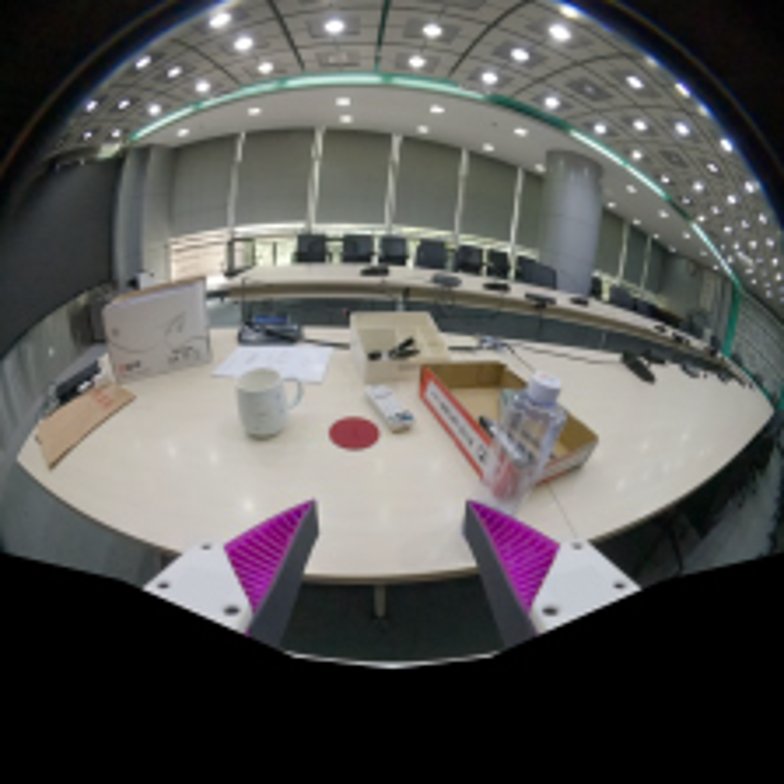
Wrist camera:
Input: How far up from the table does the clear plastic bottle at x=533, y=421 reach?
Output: 235 millimeters
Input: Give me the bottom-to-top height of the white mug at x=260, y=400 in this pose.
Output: 100 millimeters
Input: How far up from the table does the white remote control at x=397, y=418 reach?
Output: 28 millimeters
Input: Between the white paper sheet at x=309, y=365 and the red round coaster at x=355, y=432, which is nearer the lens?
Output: the red round coaster
